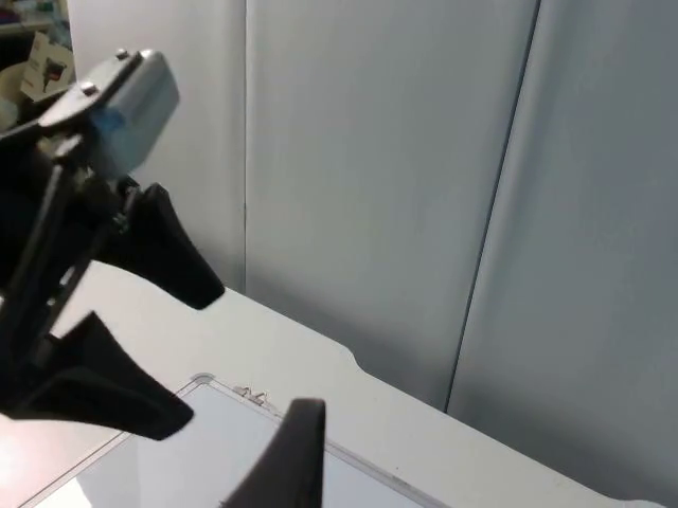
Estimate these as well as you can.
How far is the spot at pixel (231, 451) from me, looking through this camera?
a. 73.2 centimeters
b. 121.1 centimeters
a
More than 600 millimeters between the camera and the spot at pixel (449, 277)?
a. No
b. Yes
b
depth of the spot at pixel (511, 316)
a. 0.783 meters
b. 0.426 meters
a
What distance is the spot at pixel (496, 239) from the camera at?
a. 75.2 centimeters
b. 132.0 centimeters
a
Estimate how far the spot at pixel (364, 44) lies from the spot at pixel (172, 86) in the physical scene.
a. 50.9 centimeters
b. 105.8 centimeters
a
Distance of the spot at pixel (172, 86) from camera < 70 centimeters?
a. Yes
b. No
a
